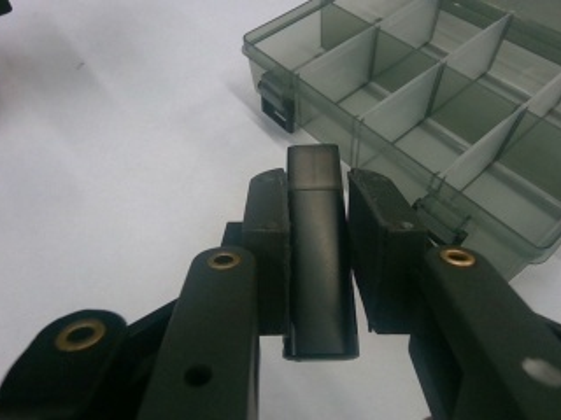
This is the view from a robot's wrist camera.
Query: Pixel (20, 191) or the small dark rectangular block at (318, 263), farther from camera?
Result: pixel (20, 191)
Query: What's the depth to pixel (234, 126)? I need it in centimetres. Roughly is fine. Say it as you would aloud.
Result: twenty-five centimetres
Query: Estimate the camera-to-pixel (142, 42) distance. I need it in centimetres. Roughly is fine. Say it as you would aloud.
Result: thirty centimetres
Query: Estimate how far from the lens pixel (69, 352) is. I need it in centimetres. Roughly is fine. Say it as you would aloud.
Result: six centimetres
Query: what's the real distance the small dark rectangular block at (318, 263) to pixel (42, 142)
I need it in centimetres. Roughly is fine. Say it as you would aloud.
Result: twenty-four centimetres
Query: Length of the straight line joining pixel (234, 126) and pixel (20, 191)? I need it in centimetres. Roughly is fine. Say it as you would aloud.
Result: thirteen centimetres
